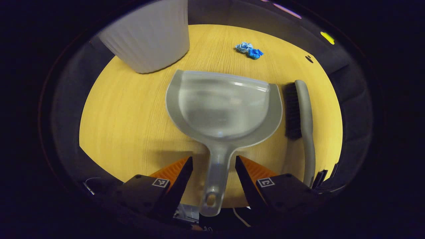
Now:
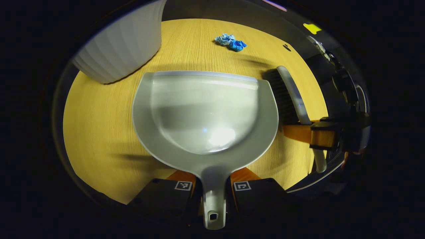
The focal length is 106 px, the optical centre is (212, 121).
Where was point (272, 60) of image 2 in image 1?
[289, 70]
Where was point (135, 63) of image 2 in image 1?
[167, 59]
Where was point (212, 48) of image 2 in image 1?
[232, 55]
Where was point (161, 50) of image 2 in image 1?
[189, 52]
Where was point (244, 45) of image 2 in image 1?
[261, 53]
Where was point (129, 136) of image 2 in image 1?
[149, 115]
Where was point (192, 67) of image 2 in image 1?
[212, 69]
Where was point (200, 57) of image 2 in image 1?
[220, 62]
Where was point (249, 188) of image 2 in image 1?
on the gripper
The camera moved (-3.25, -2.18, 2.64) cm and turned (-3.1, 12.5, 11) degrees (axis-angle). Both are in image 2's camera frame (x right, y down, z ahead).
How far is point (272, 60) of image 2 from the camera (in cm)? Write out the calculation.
Same point in image 1: (289, 70)
Lens distortion: too large to triangulate
Estimated depth ≈ 21.1 cm
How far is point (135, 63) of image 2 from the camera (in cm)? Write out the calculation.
Same point in image 1: (167, 59)
Lens distortion: too large to triangulate
Estimated depth ≈ 12.0 cm
